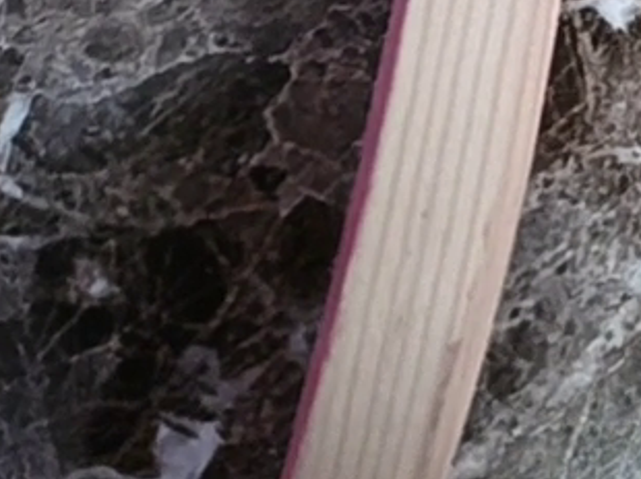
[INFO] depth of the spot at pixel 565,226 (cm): 10
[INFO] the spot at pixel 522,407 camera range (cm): 10
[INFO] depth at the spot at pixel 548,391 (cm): 10
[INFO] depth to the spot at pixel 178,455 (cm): 10
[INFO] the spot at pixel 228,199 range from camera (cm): 10
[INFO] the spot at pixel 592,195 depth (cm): 10
